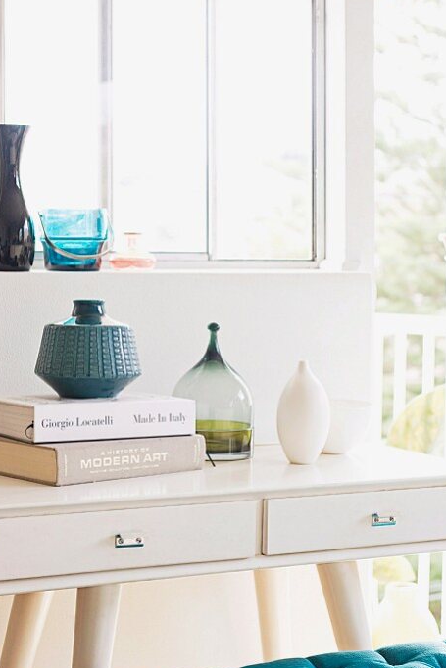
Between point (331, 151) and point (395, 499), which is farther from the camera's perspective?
point (331, 151)

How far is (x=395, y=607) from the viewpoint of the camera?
328 cm

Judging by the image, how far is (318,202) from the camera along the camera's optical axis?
2783mm

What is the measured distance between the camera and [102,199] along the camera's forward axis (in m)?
2.57

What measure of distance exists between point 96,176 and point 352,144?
0.55 meters

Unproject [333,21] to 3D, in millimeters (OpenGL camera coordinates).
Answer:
(238, 673, -2727)

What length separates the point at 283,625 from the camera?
256 centimetres

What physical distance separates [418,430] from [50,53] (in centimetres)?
251

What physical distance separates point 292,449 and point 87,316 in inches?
17.4

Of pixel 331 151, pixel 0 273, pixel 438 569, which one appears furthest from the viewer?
pixel 438 569

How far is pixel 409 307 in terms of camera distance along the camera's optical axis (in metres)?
10.5

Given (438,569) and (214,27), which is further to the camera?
(438,569)

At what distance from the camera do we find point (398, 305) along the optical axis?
10478 millimetres

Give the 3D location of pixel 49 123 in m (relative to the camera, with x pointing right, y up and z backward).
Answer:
(-0.35, 0.42, -2.51)

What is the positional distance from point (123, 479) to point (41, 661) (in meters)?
0.60

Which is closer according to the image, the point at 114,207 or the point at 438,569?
the point at 114,207

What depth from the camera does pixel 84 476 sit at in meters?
1.95

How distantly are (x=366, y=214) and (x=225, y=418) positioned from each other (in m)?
0.70

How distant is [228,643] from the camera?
260 cm

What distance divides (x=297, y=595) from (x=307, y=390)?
0.64 metres

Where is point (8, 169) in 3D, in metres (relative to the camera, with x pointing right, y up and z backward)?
(-0.39, 0.30, -2.27)

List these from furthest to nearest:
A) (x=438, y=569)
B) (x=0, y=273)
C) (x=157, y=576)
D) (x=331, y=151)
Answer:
(x=438, y=569) → (x=331, y=151) → (x=0, y=273) → (x=157, y=576)

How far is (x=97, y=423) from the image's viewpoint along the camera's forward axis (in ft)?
6.53
